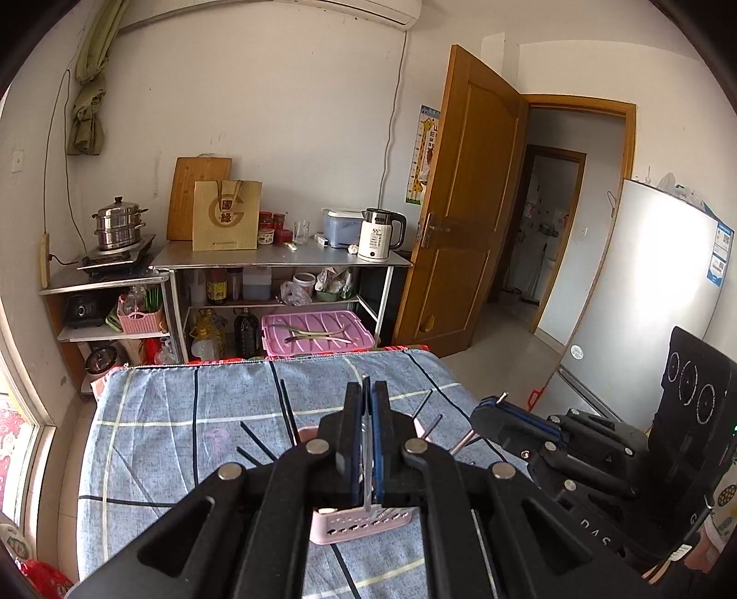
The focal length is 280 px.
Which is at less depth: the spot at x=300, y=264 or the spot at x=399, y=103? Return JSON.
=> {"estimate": "spot at x=300, y=264"}
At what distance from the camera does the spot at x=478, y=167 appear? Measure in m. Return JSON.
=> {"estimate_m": 1.31}
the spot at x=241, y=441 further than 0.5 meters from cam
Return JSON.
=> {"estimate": false}
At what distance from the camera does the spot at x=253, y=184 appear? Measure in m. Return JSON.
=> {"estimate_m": 1.07}
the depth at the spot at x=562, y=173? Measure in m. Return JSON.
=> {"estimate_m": 2.29}
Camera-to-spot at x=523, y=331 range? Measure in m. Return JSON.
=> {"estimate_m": 2.69}
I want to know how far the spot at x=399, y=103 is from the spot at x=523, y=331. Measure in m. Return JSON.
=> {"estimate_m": 2.47}
